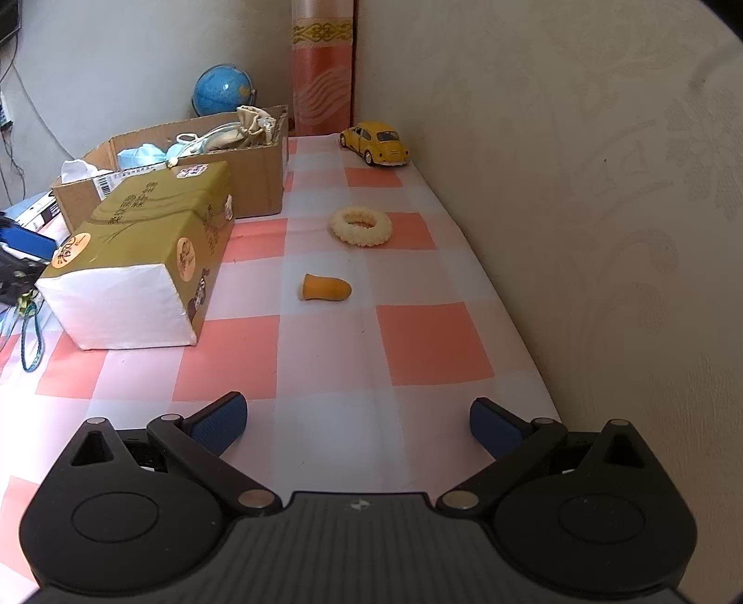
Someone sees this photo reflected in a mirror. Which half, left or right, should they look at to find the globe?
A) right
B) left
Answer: A) right
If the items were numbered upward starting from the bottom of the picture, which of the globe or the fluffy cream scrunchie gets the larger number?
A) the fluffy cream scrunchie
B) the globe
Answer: B) the globe
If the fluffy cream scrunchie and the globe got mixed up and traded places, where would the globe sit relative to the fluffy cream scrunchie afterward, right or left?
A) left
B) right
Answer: B) right
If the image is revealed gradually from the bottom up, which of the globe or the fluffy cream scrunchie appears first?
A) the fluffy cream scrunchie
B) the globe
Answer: A) the fluffy cream scrunchie
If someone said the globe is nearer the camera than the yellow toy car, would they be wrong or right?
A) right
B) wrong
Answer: B) wrong
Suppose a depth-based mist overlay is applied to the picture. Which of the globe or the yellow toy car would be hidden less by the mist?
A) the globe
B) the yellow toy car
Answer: B) the yellow toy car
